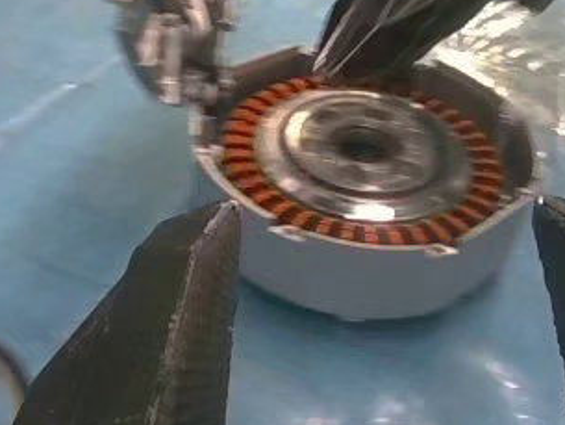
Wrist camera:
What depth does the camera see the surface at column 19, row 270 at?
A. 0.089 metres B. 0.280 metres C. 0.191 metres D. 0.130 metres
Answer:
C
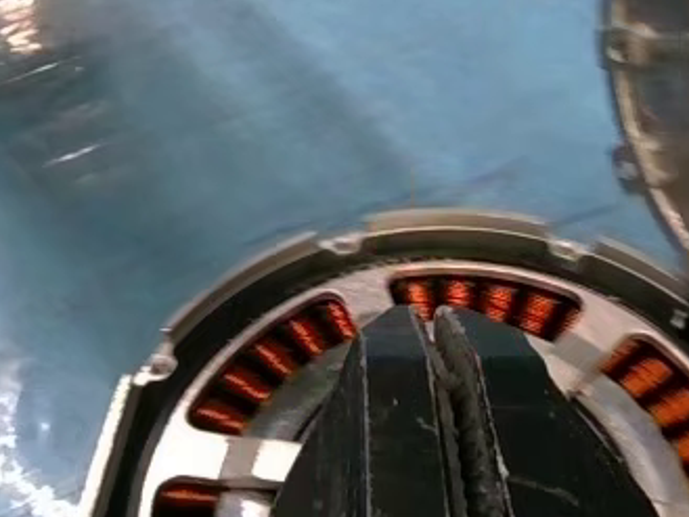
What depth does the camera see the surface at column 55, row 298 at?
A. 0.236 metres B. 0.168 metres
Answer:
B
